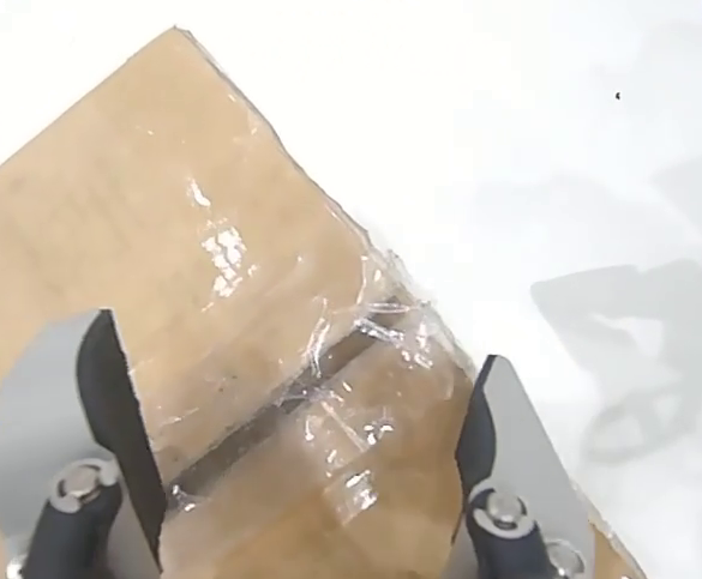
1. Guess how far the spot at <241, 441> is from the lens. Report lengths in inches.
I'd say 5.4 in.
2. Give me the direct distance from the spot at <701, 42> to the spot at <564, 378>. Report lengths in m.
0.215 m
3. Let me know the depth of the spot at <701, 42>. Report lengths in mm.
It's about 356 mm away.
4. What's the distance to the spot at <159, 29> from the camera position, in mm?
It's roughly 401 mm from the lens.
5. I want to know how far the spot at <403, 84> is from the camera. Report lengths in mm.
Estimated at 367 mm.
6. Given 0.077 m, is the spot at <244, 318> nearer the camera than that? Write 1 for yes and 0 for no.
0
